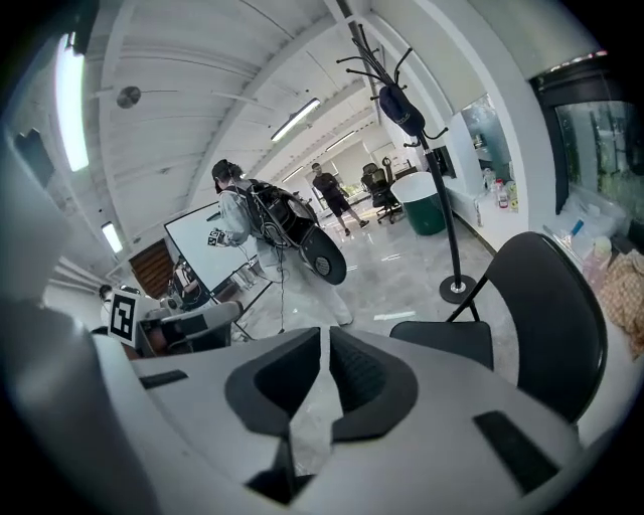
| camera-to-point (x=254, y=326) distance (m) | 2.18 |
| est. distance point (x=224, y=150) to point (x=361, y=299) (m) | 3.66 |
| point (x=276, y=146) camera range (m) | 3.43 |
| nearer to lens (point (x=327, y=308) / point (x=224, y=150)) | point (x=327, y=308) |
